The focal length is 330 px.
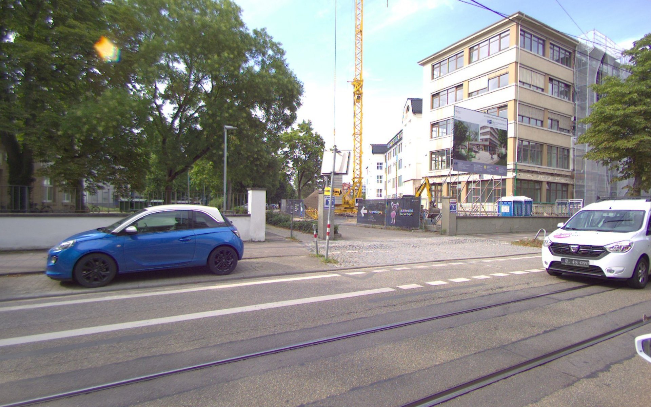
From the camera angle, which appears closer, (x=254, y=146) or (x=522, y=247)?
(x=522, y=247)

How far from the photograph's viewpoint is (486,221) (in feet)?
63.4

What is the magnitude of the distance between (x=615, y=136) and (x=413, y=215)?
12140 millimetres

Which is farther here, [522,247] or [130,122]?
[130,122]

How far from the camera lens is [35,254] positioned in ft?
27.8

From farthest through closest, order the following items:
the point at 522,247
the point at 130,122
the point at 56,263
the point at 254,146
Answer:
the point at 254,146 → the point at 130,122 → the point at 522,247 → the point at 56,263

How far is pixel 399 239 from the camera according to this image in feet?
47.1

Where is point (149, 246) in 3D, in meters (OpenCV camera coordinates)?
(-3.51, 0.76, 6.55)

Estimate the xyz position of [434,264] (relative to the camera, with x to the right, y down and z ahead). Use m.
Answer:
(2.89, 1.51, 9.08)

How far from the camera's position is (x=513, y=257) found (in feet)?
35.0

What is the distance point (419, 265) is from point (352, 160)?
34.5m

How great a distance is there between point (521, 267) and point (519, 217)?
14.4 meters

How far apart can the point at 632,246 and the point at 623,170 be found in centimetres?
1797

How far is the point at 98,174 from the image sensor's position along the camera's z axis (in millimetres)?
16193

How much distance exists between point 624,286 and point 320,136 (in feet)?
130

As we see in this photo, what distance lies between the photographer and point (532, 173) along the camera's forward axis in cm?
3754

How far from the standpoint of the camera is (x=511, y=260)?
9700 mm

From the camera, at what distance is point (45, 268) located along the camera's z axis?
5.90 meters

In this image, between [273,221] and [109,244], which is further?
[273,221]

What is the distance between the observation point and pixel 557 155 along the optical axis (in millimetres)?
42463

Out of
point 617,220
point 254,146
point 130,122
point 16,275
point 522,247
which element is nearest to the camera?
point 16,275

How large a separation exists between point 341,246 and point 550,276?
603cm

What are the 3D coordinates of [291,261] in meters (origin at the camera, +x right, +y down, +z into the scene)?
(-0.95, 1.39, 8.65)
